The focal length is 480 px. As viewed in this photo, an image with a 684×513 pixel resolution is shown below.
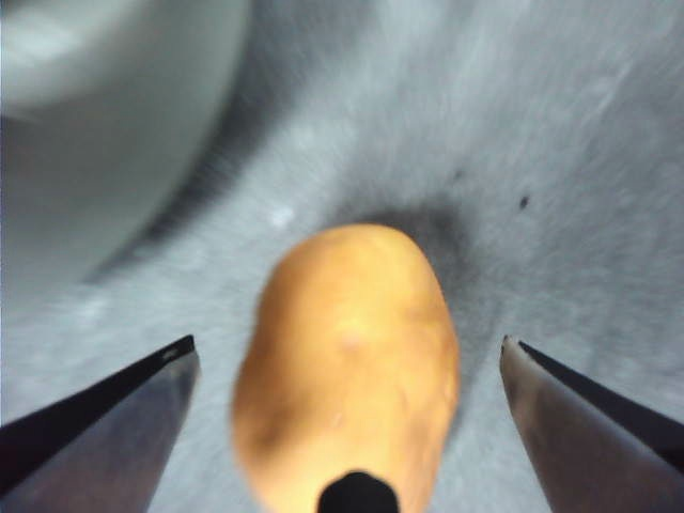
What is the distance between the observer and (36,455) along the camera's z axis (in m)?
0.072

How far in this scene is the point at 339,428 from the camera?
117 millimetres

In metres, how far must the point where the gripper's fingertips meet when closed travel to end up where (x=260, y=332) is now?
0.025

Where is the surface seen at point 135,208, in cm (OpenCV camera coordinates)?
(-6.5, -1.4, 14.6)

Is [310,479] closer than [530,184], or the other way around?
[310,479]

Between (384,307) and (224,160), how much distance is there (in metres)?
0.096

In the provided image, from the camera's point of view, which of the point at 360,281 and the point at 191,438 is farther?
the point at 191,438

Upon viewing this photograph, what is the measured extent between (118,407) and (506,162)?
5.58 inches

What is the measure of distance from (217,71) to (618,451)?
0.137 metres

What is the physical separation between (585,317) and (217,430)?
0.452ft

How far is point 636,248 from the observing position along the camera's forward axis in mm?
166

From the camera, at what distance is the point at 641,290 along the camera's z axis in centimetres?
16.5

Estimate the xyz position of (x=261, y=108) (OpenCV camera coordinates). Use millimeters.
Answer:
(-34, -55, 183)

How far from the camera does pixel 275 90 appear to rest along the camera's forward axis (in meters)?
0.182

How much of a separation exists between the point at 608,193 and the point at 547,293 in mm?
40

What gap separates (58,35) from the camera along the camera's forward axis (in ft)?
0.317

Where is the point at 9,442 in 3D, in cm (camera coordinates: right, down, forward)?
(-5.0, 2.7, 7.0)

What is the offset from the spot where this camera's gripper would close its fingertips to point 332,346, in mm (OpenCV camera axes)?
(-4, -3, -13)

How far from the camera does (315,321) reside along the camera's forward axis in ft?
0.405

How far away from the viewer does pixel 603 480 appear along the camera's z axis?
90 millimetres

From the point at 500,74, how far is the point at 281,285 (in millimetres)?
111

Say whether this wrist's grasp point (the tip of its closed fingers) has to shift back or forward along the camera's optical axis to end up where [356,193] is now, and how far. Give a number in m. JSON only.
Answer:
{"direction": "forward", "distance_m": 0.043}

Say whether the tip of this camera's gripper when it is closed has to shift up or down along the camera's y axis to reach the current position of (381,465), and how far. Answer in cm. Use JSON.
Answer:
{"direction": "down", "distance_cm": 2.5}

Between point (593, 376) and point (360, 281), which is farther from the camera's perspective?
point (593, 376)

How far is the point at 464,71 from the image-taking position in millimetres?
175
